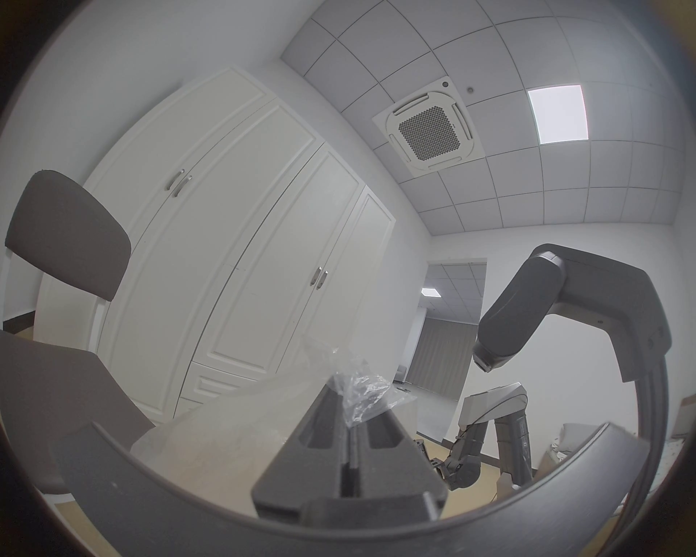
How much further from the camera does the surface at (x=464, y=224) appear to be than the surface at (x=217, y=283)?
1.845 metres.
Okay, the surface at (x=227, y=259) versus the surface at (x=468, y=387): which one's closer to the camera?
The surface at (x=227, y=259).
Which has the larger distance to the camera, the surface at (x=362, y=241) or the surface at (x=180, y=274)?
The surface at (x=362, y=241).
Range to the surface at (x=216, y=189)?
0.651 metres.
